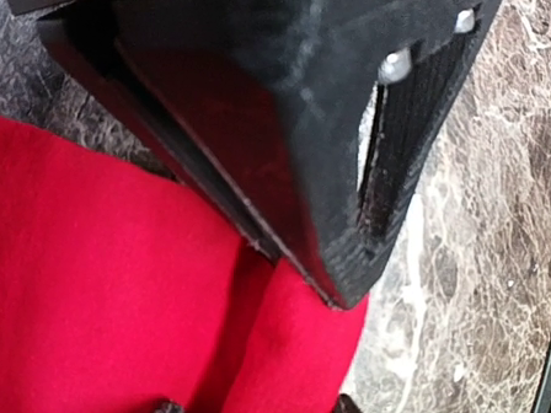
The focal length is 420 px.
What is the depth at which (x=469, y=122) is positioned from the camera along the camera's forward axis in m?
0.127

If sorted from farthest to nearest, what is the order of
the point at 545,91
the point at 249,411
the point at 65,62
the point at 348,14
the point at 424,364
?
the point at 545,91 → the point at 424,364 → the point at 249,411 → the point at 65,62 → the point at 348,14

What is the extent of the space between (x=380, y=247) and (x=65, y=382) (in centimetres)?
7.9

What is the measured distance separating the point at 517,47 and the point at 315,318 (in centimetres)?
12.9

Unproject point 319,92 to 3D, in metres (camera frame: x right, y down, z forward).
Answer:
(0.004, -0.009, 0.033)

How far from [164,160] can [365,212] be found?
40 millimetres

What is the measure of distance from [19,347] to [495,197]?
14.4cm

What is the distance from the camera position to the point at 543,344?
0.415 ft

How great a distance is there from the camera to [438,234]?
0.393 ft

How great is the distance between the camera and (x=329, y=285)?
78 millimetres

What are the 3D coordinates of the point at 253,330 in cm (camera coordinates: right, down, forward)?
(-0.4, 2.7, 9.0)

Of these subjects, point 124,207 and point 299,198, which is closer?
point 299,198

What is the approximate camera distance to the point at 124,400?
0.091 metres

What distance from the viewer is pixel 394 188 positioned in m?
0.078

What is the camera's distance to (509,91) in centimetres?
13.3

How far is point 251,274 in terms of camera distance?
0.100 meters

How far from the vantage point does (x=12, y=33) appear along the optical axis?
97 mm

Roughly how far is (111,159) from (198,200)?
0.023 m

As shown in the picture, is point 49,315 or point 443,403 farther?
point 443,403

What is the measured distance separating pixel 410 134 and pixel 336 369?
52 millimetres

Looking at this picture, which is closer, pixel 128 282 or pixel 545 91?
pixel 128 282

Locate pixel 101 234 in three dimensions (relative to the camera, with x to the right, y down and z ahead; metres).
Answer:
(-0.041, 0.007, 0.093)

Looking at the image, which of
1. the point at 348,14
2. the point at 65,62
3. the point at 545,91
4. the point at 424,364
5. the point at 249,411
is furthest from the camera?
the point at 545,91
